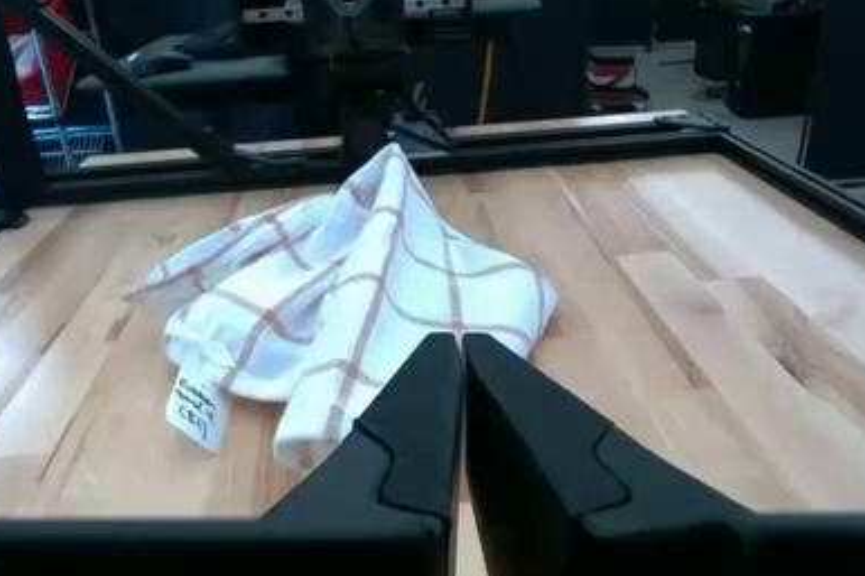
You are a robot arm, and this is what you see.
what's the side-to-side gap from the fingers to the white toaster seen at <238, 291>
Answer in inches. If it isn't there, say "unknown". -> unknown
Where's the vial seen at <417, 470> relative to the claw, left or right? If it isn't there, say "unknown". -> unknown
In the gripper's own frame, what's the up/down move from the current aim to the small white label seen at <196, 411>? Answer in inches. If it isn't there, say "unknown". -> 6.5 inches down
